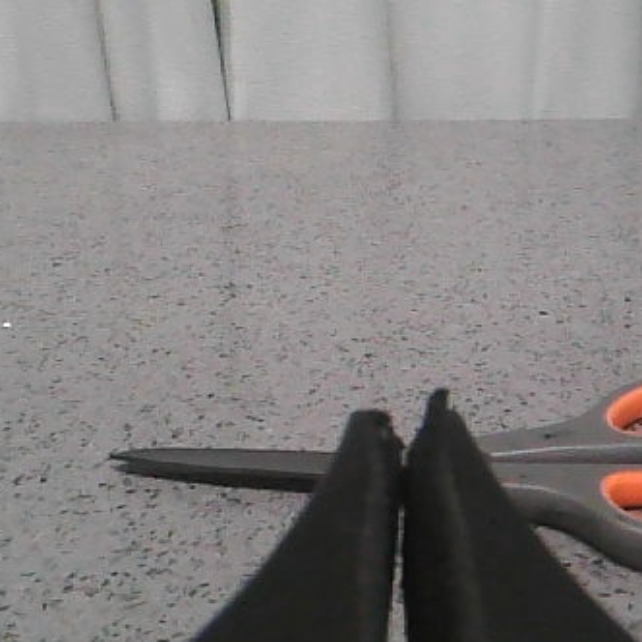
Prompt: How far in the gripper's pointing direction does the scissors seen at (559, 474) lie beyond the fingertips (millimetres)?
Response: 119 millimeters

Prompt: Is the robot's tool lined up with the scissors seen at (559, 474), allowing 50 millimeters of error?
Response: no

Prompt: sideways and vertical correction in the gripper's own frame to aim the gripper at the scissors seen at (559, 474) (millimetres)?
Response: 44 millimeters to the right, 87 millimeters down

